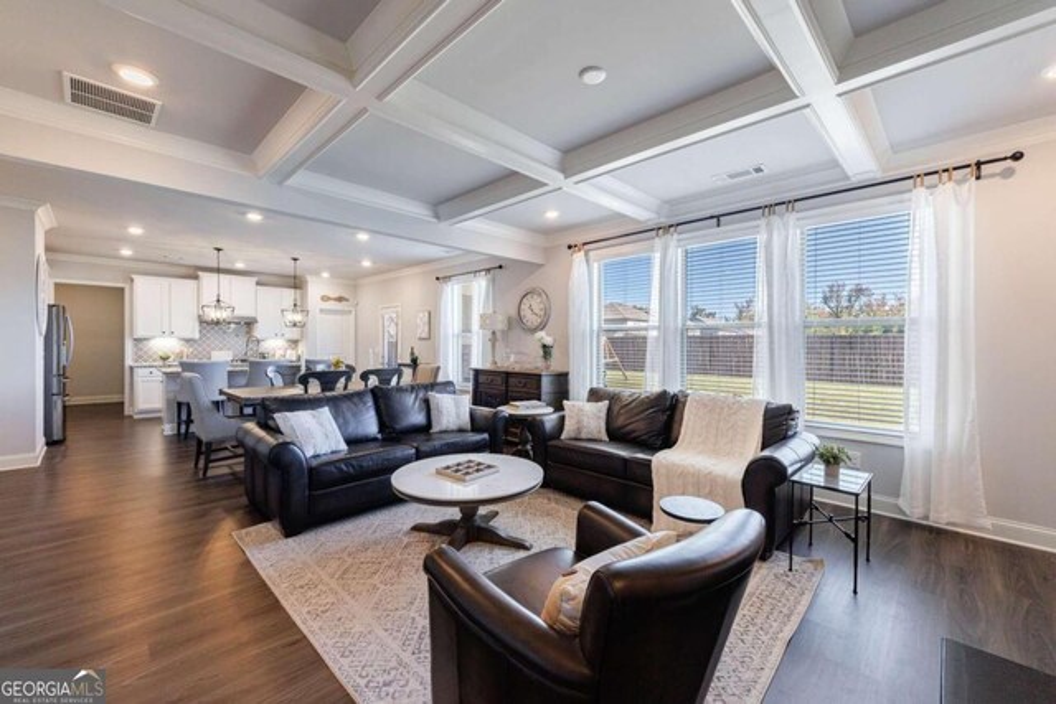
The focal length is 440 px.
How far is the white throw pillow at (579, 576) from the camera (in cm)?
120.6
